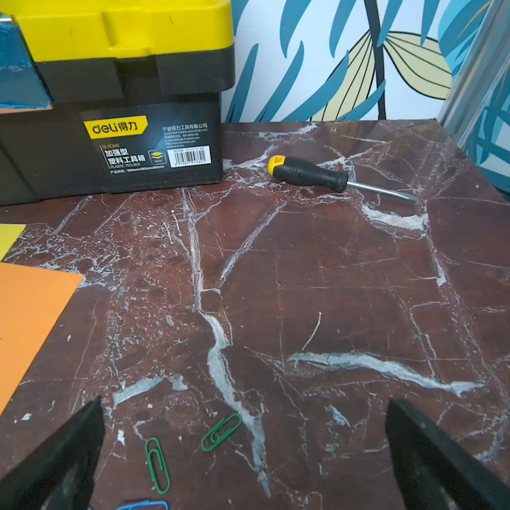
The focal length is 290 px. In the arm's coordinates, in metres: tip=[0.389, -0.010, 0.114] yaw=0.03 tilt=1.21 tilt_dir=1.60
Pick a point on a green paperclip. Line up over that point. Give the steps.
Green paperclip: pixel (213, 436)
Where the gripper would land: (244, 468)
Gap right in the image ≈ -0.020 m
Gap up in the image ≈ 0.016 m
Image right, in the arm's axes = (cos(yaw), sin(yaw)) = (cos(0.03), sin(0.03)) = (1.000, 0.030)
Image up, in the arm's axes = (-sin(yaw), cos(yaw)) = (-0.030, 1.000)
Move = gap right × image right + gap up × image up = -0.020 × (1.000, 0.030) + 0.016 × (-0.030, 1.000) = (-0.020, 0.015) m
New position = tip + move = (0.389, -0.010) + (-0.020, 0.015) = (0.369, 0.005) m
Length of the move = √((-0.020)² + 0.015²) = 0.025 m
Already lined up (within 0.02 m)? 0.025 ≥ 0.02, so no
